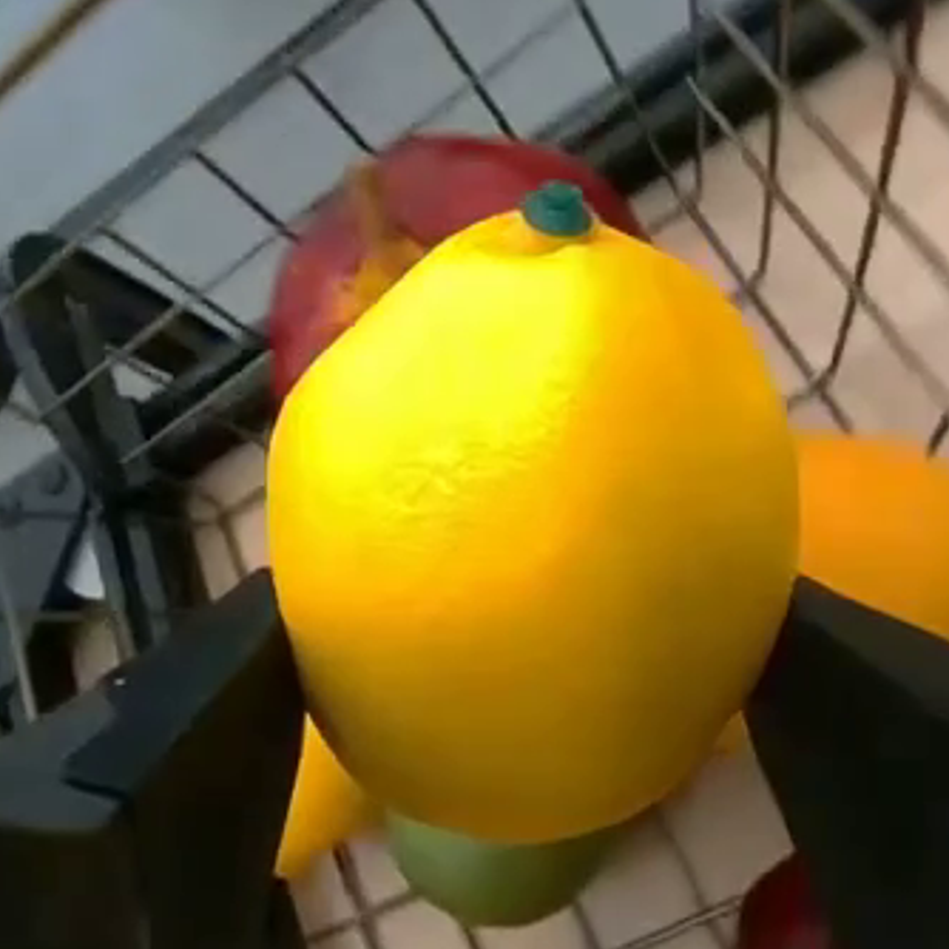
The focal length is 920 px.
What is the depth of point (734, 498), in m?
0.08
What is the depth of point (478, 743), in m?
0.08
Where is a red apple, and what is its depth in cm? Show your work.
Pixel: (399, 194)
Edge pixels: (271, 299), (582, 159)
Apparent span = sqrt((582 - 271)^2 + (299 - 159)^2) = 341 px
Physical span: about 6.4 cm
Depth = focal length * physical span / apparent span = 920 * 6.4 / 341 = 17.3 cm
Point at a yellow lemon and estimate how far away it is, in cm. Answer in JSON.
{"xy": [527, 535], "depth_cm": 7.5}
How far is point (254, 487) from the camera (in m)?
0.27
